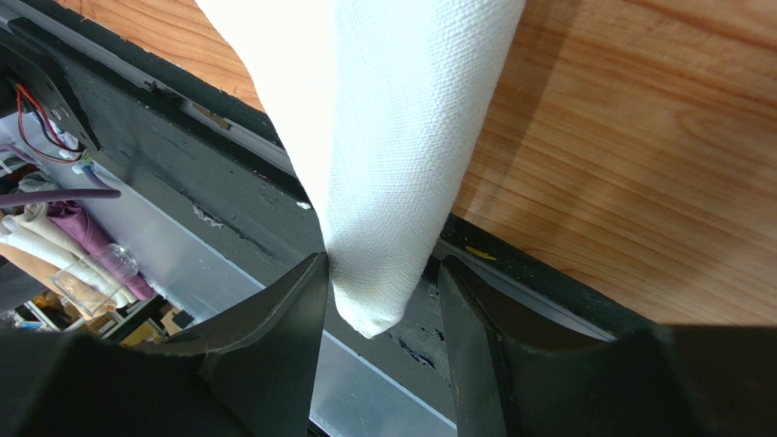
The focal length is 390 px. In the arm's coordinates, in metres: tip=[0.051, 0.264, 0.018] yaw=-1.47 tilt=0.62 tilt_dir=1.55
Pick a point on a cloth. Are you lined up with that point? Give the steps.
Cloth: at (376, 87)
Where the gripper would land if lowered vertically: (382, 262)
Error right in the picture ≈ 0.002 m
Error up in the picture ≈ 0.073 m
Picture right, in the arm's axes = (cos(yaw), sin(yaw)) = (cos(-1.47), sin(-1.47)) = (0.101, -0.995)
Picture up, in the arm's axes = (-sin(yaw), cos(yaw)) = (0.995, 0.101)
Move = error right * picture right + error up * picture up = 0.002 * (0.101, -0.995) + 0.073 * (0.995, 0.101) = (0.073, 0.005) m
Goal = tip + move = (0.051, 0.264) + (0.073, 0.005) = (0.124, 0.269) m
Distance to move = sqrt(0.073^2 + 0.005^2) = 0.073 m
Lined up (within 0.02 m)? 0.073 >= 0.02, so no
